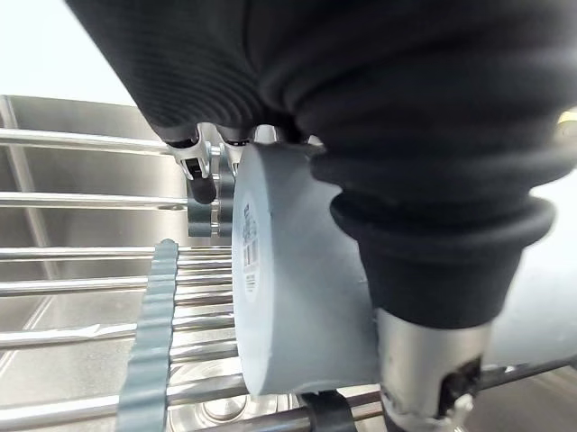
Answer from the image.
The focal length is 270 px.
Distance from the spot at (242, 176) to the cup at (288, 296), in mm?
about 48 millimeters
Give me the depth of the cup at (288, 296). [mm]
about 74 millimeters
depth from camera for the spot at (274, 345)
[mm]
about 77 millimeters
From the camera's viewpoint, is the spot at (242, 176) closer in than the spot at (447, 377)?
no
